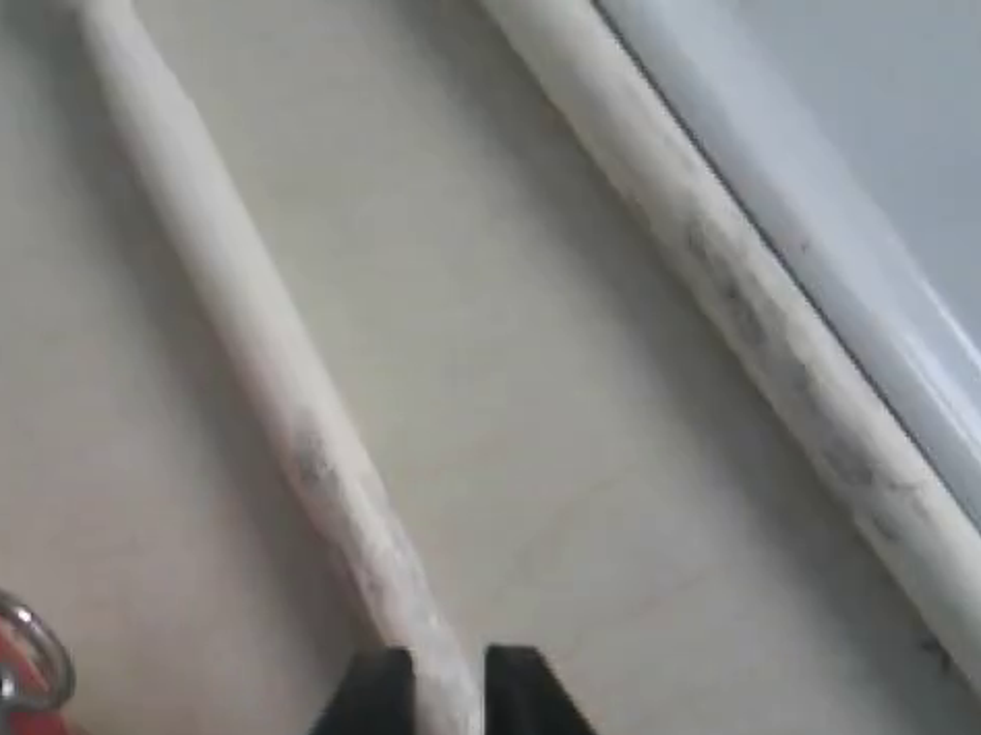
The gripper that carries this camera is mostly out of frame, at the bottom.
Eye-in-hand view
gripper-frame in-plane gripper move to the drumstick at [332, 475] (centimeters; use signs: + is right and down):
-1.9, -0.9
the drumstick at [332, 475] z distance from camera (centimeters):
16.8
